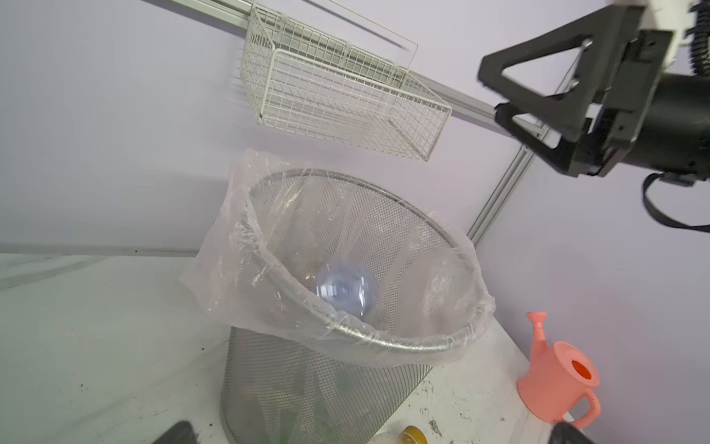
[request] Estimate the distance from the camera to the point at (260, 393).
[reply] approx. 35.6 cm
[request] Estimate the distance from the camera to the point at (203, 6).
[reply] approx. 46.2 cm
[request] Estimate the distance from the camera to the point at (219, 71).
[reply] approx. 52.9 cm
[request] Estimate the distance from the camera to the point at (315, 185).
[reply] approx. 44.3 cm
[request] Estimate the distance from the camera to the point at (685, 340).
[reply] approx. 58.2 cm
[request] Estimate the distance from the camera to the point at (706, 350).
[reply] approx. 55.7 cm
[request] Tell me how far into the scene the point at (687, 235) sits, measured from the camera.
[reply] approx. 59.5 cm
